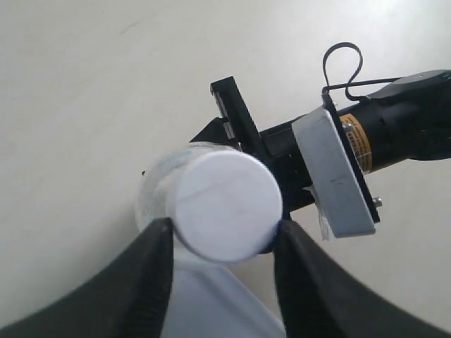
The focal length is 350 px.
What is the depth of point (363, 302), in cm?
7.2
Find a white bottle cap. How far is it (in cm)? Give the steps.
Pixel: (224, 202)
Opposite edges: (197, 254), (256, 159)
Size in the image = sqrt((256 - 197)^2 + (254 - 159)^2) = 112 px
Real size: about 3.6 cm
Depth = focal length * real size / size in the image = 350 * 3.6 / 112 = 11.2 cm
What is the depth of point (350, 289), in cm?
7.7
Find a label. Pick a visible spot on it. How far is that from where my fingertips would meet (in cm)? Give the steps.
Where the fingertips would meet: pixel (229, 245), depth: about 12.0 cm
Label: pixel (357, 137), depth: about 23.8 cm
Forward = object depth - fingertip depth = 23.8 - 12.0 = 11.8 cm
Right of the fingertips: about 8.9 cm
Down from the fingertips: about -4.3 cm
Straight-line distance = sqrt(forward^2 + right^2 + down^2) = sqrt(11.8^2 + 8.9^2 + (-4.3)^2) = 15.4 cm
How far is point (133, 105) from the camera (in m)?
0.354
